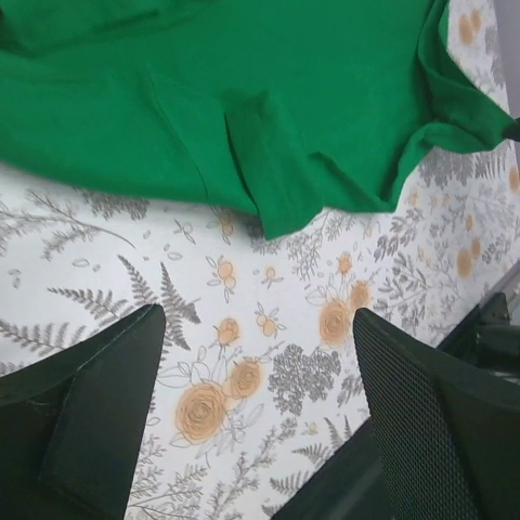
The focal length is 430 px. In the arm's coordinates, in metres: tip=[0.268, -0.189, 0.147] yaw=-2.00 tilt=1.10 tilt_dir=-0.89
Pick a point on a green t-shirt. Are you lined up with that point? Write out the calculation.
Green t-shirt: pixel (278, 111)
Where the gripper would land if it went straight down: (108, 302)
Offset right in the image ~ 0.092 m
Offset up in the image ~ 0.126 m
Image right, in the arm's axes = (cos(yaw), sin(yaw)) = (cos(-2.00), sin(-2.00)) = (-0.416, -0.909)
Image up, in the arm's axes = (-sin(yaw), cos(yaw)) = (0.909, -0.416)
Move = offset right * image right + offset up * image up = 0.092 * (-0.416, -0.909) + 0.126 * (0.909, -0.416) = (0.076, -0.136) m
Goal = tip + move = (0.268, -0.189) + (0.076, -0.136) = (0.344, -0.325) m
Length of the move = sqrt(0.076**2 + (-0.136)**2) = 0.156 m
Lined up (within 0.02 m)? 0.156 >= 0.02, so no
